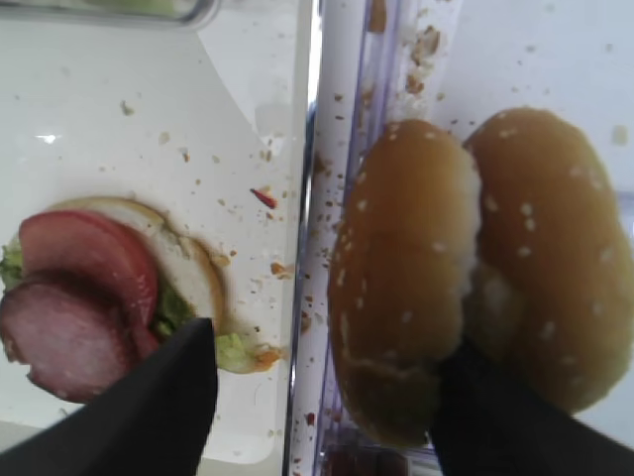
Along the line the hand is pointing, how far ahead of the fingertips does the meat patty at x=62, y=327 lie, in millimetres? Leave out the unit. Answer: 50
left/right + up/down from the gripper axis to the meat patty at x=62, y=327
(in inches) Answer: 3.6 to the left; 1.0 down
